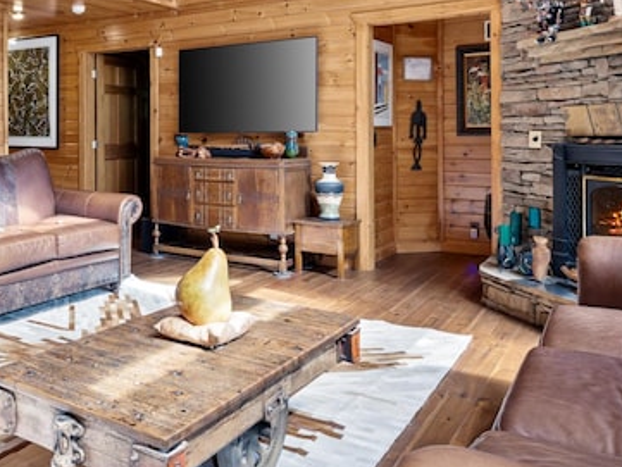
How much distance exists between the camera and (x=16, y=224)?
4.37 m

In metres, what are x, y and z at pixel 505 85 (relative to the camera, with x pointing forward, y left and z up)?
(4.44, -1.38, 1.05)

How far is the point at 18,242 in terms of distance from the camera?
370 centimetres

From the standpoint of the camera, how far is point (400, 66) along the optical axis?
615 cm

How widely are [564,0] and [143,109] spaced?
5.28 meters

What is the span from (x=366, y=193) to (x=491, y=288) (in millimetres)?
1648

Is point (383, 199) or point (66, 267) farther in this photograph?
point (383, 199)

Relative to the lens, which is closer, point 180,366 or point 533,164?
point 180,366

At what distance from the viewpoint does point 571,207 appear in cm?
373

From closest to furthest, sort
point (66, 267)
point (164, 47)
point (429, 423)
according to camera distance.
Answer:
point (429, 423)
point (66, 267)
point (164, 47)

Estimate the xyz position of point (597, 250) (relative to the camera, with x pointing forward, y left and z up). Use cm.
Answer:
(222, -102, -6)

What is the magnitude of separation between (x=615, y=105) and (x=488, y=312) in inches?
56.2

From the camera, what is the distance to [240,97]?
18.9 ft

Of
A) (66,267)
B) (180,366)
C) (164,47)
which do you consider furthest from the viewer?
(164,47)

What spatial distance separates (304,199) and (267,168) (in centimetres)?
45

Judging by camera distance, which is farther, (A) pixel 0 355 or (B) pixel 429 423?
(A) pixel 0 355

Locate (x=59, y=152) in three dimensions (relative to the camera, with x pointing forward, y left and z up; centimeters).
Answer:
(723, 280, 90)

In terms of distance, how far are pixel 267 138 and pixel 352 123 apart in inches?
34.8

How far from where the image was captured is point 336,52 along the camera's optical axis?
5.40 metres

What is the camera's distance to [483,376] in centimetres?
284

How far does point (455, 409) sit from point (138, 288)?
2825 mm

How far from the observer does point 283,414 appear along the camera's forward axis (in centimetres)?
189

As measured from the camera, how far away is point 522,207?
4.35m
